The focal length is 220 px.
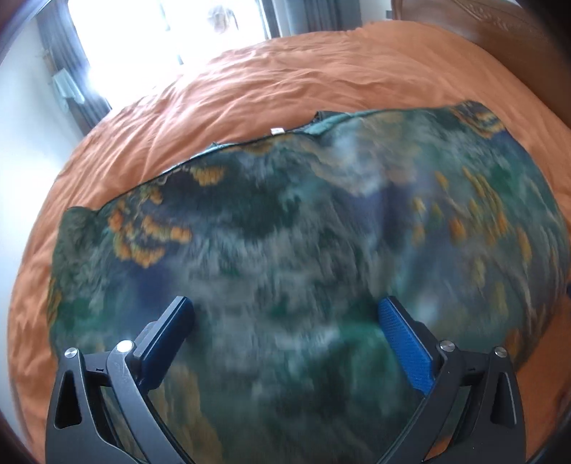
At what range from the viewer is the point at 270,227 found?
0.143 metres

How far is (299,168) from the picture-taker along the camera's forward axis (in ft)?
0.559

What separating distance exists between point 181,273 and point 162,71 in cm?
266.8

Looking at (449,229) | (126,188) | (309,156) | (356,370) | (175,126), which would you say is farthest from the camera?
(175,126)

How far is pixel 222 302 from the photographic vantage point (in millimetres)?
117

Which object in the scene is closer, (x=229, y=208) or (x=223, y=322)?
(x=223, y=322)

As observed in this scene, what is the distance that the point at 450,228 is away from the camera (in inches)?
4.90

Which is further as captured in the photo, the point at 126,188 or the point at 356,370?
the point at 126,188

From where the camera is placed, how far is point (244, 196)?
0.525ft

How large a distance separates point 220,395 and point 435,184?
20.4 centimetres

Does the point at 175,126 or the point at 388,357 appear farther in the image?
the point at 175,126

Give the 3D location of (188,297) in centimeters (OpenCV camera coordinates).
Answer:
(-5.9, 3.9, 12.1)

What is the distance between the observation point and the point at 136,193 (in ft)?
0.576

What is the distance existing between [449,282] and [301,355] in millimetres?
97

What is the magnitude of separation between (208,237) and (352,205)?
99mm

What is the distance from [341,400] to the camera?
84mm

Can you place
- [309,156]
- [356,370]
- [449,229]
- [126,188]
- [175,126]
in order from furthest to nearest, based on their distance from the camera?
[175,126] > [126,188] > [309,156] > [449,229] > [356,370]

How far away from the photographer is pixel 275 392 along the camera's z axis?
0.088 meters

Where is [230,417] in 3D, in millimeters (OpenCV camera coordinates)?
(-28, 94, 81)

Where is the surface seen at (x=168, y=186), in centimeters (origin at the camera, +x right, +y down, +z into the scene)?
(-10.2, -4.0, 17.2)

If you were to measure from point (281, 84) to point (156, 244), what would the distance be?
17.11 inches

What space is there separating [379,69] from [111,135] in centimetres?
81.7

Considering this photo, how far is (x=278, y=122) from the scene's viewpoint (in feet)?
0.985
